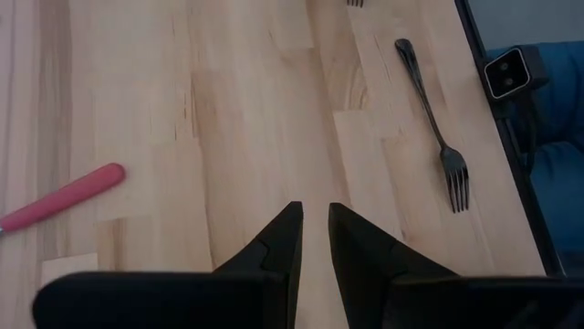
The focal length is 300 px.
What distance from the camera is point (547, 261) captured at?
0.315 m

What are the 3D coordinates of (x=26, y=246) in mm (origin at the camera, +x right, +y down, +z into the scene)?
(-222, 65, 242)

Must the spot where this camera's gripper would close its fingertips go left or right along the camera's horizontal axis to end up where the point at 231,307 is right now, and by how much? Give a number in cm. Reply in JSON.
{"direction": "left", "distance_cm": 1.8}

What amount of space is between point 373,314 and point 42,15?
1.292 ft

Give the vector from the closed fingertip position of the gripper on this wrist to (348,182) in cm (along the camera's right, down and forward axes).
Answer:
(4.5, -0.4, 19.1)

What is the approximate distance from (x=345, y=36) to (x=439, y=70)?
4.76 inches

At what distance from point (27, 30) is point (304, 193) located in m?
0.311

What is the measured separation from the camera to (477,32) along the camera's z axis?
0.373 meters

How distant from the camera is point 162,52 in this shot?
301mm

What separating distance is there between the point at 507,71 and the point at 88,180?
437 mm

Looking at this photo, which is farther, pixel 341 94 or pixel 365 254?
pixel 341 94

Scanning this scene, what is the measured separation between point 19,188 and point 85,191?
0.055 m

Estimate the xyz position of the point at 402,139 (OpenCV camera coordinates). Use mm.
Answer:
(119, -30, 322)

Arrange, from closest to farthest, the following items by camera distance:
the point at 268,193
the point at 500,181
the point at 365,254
the point at 365,254, the point at 268,193, the point at 500,181

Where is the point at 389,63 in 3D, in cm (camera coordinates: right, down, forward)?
(11.1, -12.1, 34.3)

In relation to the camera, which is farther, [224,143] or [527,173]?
[527,173]

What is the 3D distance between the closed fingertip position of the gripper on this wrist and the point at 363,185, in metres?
0.202

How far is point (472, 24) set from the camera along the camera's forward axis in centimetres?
37.5

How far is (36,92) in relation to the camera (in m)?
0.272

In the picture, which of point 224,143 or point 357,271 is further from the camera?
point 224,143

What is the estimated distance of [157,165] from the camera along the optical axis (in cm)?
27.4

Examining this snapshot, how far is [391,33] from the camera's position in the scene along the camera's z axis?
353 millimetres

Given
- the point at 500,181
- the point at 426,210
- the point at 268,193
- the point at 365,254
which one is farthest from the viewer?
the point at 500,181

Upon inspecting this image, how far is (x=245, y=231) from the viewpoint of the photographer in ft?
0.895

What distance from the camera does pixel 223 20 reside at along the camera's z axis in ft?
1.052

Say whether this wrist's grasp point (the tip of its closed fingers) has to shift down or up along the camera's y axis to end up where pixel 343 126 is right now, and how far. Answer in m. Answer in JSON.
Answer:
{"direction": "up", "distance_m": 0.062}

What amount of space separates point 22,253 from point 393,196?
0.335 meters
